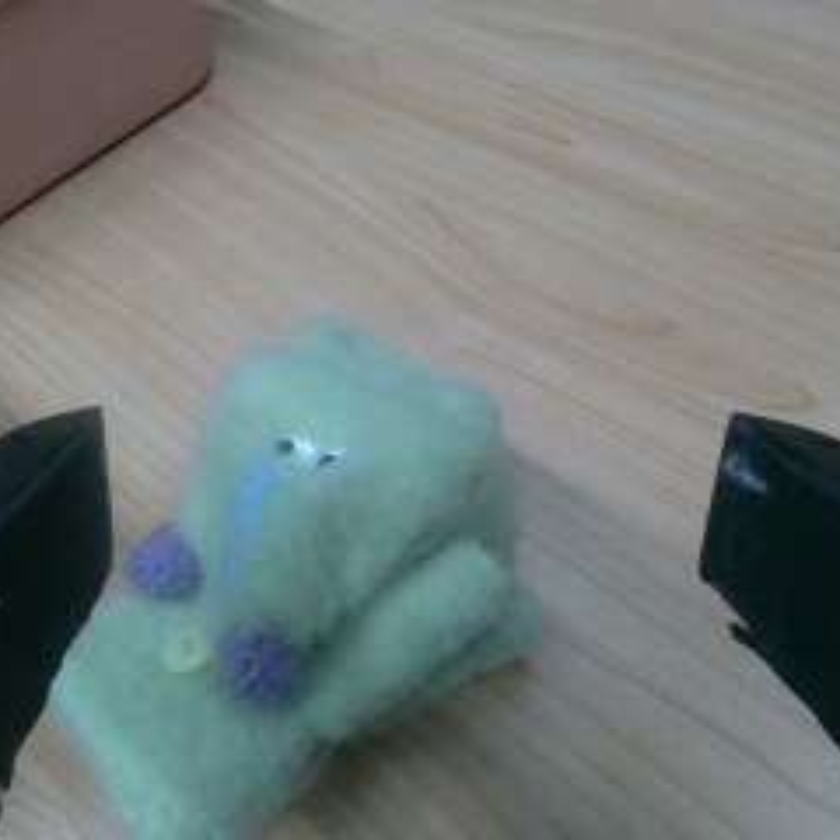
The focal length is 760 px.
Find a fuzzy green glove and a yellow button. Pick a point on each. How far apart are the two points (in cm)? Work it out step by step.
Fuzzy green glove: pixel (320, 600), depth ≈ 14.8 cm
Yellow button: pixel (187, 652), depth ≈ 15.7 cm
Difference across the image ≈ 3.0 cm
Depth difference = 15.7 - 14.8 = 0.9 cm
Total distance = √(difference across the image² + depth difference²) = √(3.0² + 0.9²) = 3.1 cm
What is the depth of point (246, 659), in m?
0.146
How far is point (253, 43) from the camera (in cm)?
34.6
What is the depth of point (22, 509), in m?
0.072
